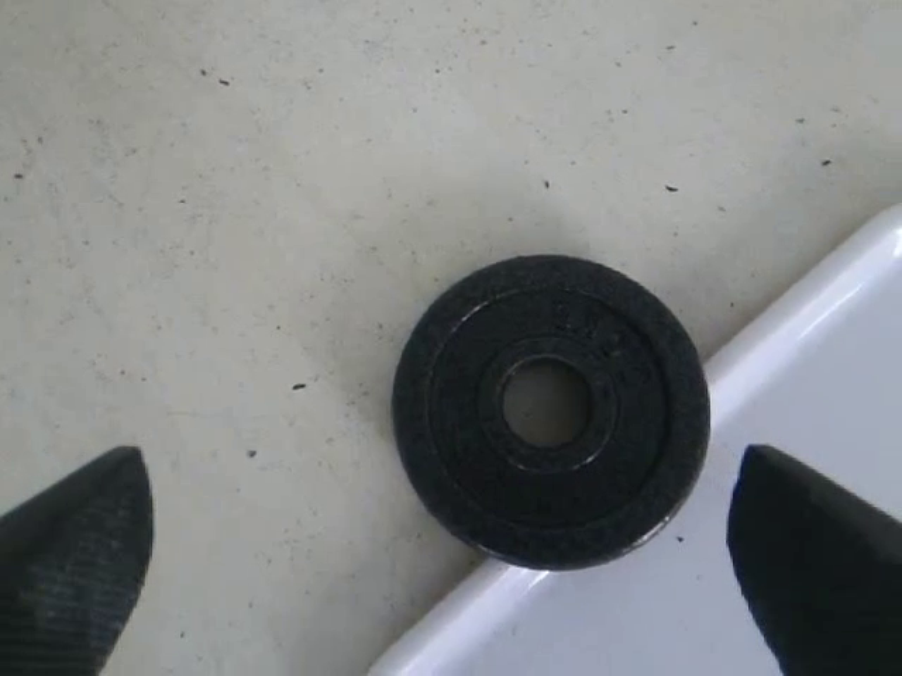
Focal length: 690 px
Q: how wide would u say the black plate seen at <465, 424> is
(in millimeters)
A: 91 mm.
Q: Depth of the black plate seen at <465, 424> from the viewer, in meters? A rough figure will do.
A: 0.20 m.
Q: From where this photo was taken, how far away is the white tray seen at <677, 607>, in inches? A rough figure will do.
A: 8 in.
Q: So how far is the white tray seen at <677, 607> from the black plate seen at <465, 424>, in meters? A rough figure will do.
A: 0.09 m.
